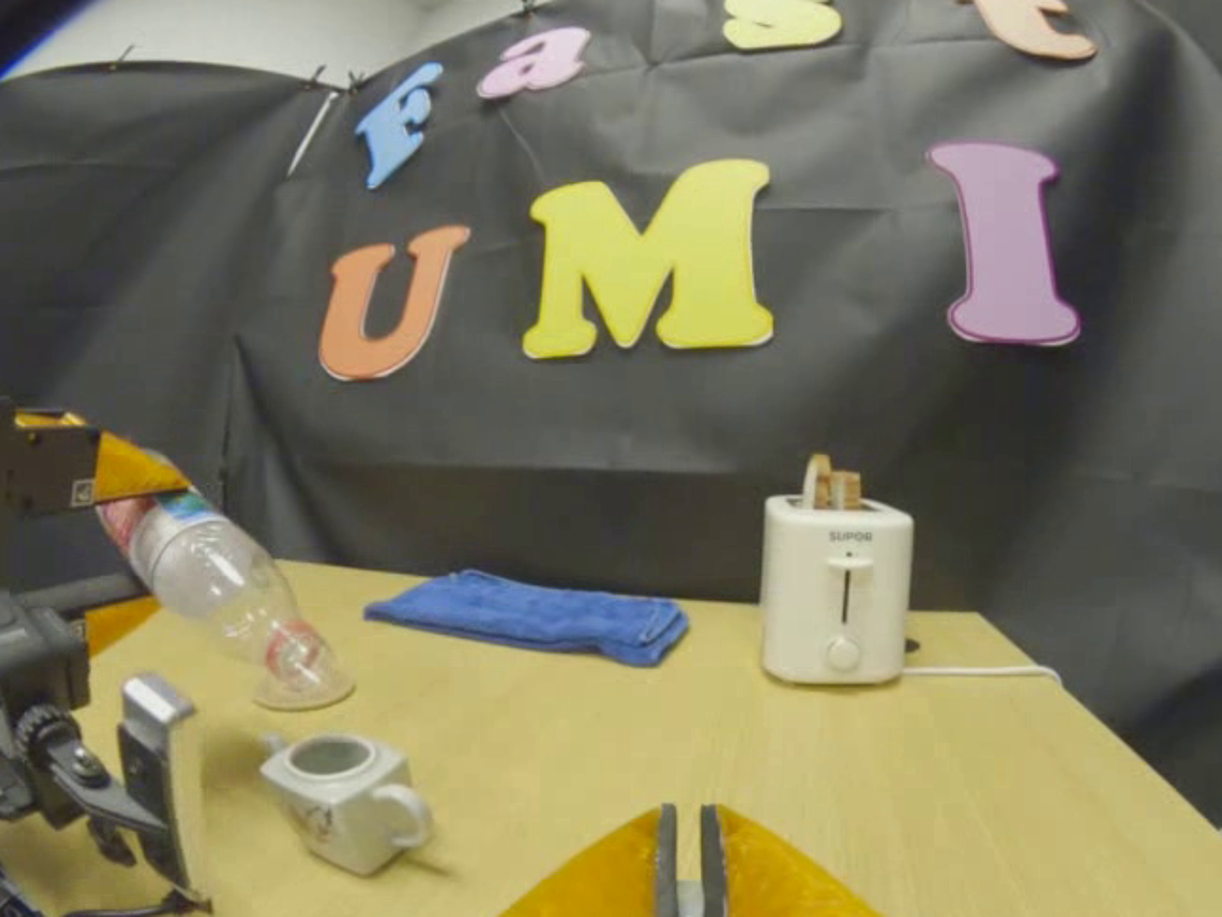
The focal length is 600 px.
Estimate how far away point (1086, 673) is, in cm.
59.4
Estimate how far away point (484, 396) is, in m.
0.79
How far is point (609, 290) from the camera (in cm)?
72.3
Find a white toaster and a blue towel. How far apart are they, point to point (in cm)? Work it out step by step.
White toaster: pixel (838, 552), depth ≈ 46.7 cm
Blue towel: pixel (468, 603), depth ≈ 64.5 cm
Gap across the image ≈ 37.8 cm
Depth gap = 64.5 - 46.7 = 17.8 cm
Straight-line distance = √(gap across the image² + depth gap²) = √(37.8² + 17.8²) = 41.8 cm
